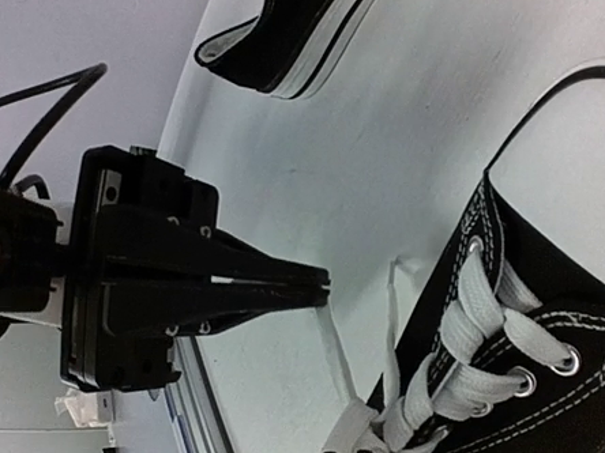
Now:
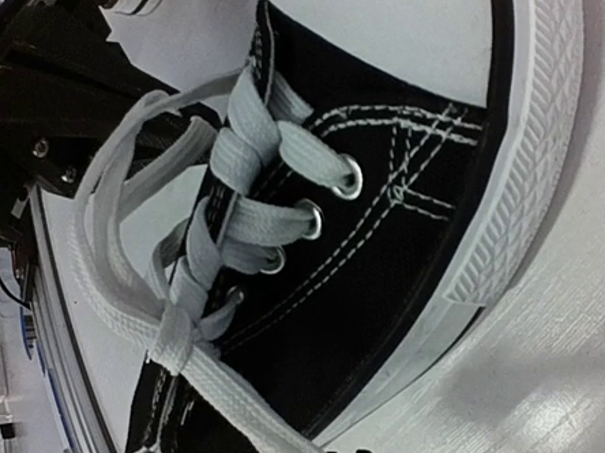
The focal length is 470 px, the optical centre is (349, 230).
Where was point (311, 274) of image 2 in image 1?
[518, 421]
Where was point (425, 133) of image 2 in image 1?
out of view
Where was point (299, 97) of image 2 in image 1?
[526, 287]
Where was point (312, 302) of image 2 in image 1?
[521, 438]
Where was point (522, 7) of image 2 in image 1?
out of view
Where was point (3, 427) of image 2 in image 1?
[106, 451]
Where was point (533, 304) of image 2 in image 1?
out of view
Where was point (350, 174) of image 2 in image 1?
[569, 359]
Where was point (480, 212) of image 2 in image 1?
out of view
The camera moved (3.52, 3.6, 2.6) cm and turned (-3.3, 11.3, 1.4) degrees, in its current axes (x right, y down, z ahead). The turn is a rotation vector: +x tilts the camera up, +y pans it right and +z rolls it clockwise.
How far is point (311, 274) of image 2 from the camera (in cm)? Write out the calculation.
In image 1: (518, 421)
Lens distortion: too large to triangulate
Estimated depth: about 10.7 cm
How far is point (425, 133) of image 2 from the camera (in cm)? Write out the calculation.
In image 1: out of view, so can't triangulate
Estimated depth: about 8.3 cm
